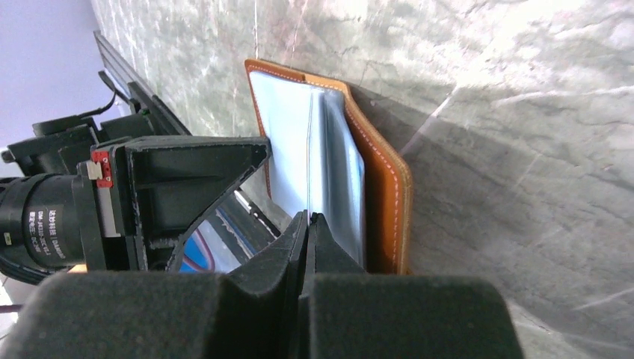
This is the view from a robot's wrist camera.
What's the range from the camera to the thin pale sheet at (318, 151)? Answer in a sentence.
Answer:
The camera depth at the thin pale sheet at (318, 151) is 0.154m.
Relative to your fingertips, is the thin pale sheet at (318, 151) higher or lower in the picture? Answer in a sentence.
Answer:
The thin pale sheet at (318, 151) is higher in the picture.
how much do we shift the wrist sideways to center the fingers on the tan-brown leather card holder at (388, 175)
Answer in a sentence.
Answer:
Lining my fingers up with the tan-brown leather card holder at (388, 175) takes a sideways move of 0.032m to the right.
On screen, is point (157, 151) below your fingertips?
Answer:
No.
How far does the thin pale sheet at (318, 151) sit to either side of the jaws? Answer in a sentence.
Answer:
The arm's lateral step to align the jaws with the thin pale sheet at (318, 151) is 0.003m to the right.
